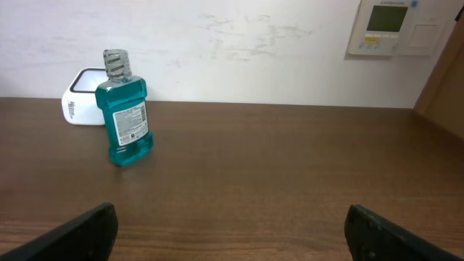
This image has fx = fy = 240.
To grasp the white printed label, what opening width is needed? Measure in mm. 51 mm
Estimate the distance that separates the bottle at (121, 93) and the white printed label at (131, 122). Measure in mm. 51 mm
